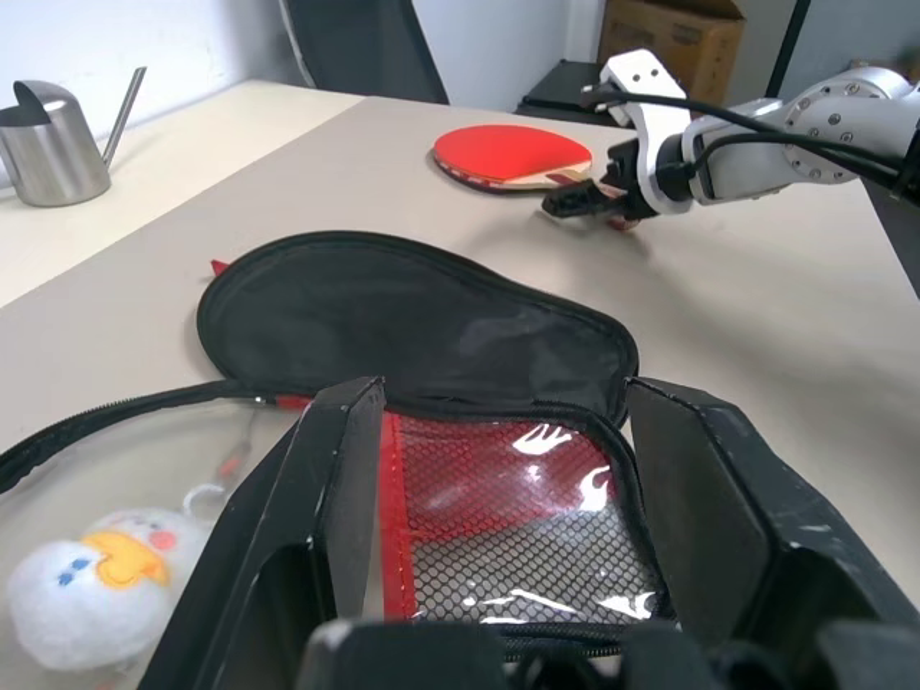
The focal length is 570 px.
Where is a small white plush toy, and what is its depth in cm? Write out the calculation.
Location: (94, 600)
Edges: (87, 531), (143, 650)
Size in pixels = √((143 - 87)² + (650 - 531)²) = 132 px
Real size ≈ 4.2 cm
Distance = focal length × real size / size in pixels = 570 × 4.2 / 132 = 18.1 cm
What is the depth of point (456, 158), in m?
0.585
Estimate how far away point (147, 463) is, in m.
0.278
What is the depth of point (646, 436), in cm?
9.8
